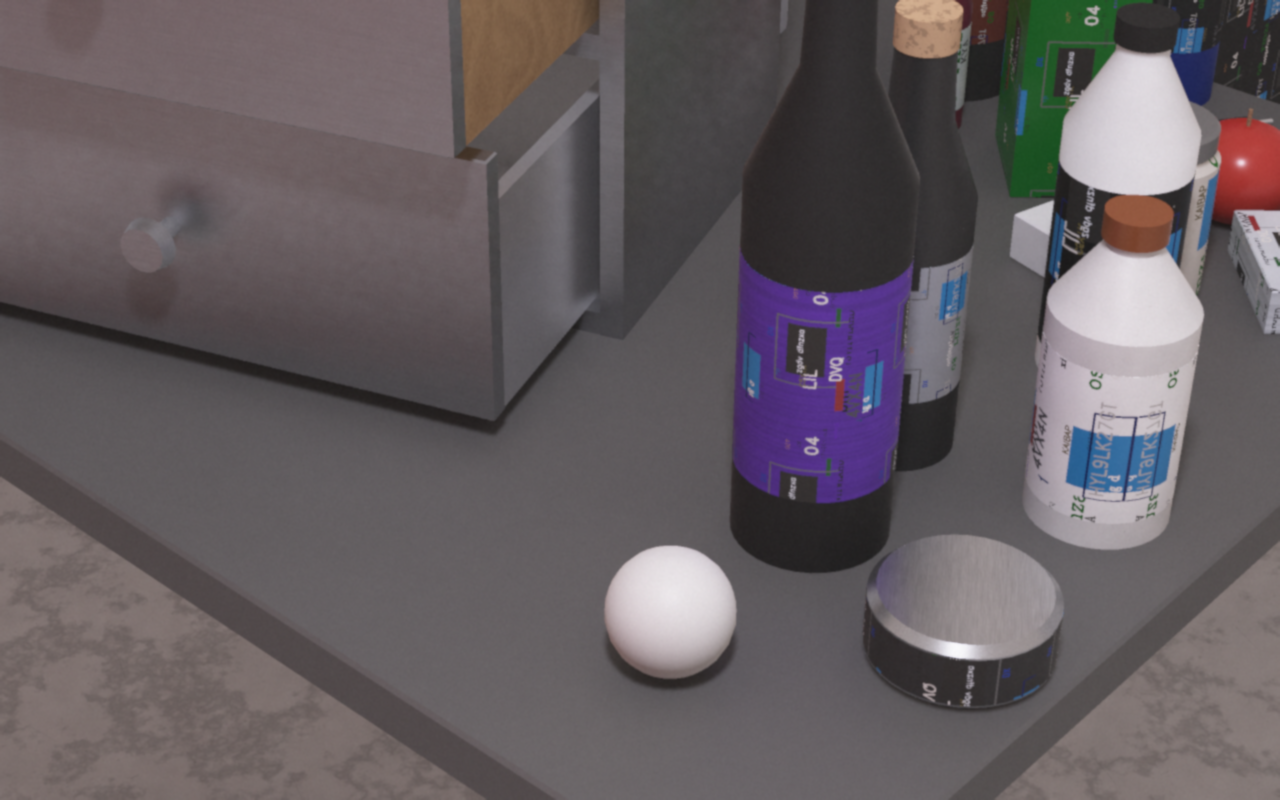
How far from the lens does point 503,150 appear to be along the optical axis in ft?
4.396

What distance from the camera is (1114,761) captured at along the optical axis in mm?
2060

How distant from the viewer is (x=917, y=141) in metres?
1.030

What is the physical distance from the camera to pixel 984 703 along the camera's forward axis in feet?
3.160

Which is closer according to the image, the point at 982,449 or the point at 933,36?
the point at 933,36

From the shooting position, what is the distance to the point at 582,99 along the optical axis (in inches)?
45.69

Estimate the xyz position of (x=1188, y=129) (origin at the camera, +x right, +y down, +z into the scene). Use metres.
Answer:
(0.266, -0.131, 1.105)

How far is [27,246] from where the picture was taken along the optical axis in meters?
1.184

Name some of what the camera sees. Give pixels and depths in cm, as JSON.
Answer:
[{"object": "bottle", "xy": [1113, 385], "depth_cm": 101.5}, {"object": "can", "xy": [962, 621], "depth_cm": 96.3}]

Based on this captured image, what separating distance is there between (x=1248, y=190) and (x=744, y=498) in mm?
417

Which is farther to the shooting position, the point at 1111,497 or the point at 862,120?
the point at 1111,497

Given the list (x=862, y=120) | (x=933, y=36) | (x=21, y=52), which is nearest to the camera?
(x=862, y=120)

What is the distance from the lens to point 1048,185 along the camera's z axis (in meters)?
1.346

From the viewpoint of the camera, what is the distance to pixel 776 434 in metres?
1.011

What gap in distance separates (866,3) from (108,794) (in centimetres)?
133.0

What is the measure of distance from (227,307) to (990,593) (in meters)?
0.419

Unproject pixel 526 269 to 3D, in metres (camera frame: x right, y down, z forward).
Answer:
(-0.056, -0.064, 1.123)

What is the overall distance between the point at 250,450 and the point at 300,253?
0.331 ft
